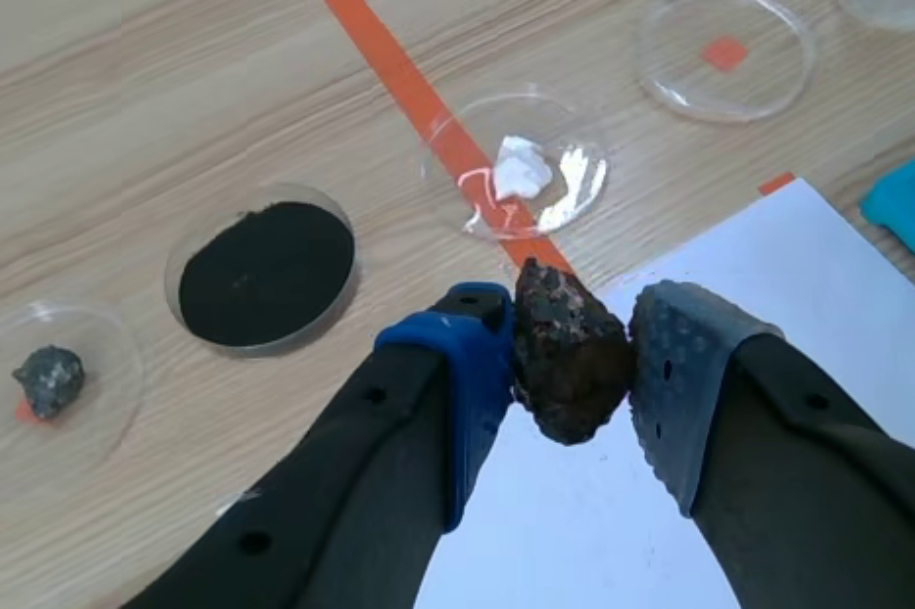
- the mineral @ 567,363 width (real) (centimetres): 2.2
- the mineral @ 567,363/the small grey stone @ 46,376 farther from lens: small grey stone
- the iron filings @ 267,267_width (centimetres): 8.4
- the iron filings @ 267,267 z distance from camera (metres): 0.357
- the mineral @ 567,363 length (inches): 1.2
